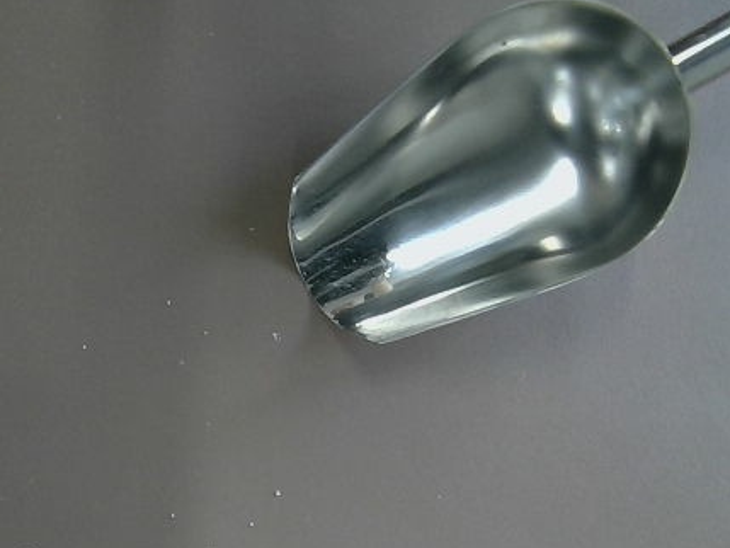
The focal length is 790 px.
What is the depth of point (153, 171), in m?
0.312
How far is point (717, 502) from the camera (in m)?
0.329
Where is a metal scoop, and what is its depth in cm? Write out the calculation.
Pixel: (524, 160)
Opposite edges: (493, 16), (658, 224)
Size in pixels = sqrt((658 - 493)^2 + (224 - 16)^2) = 265 px
Real size: about 9.5 cm
Distance from the camera = focal length * real size / size in pixels = 790 * 9.5 / 265 = 28.3 cm
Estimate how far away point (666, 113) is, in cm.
28.1
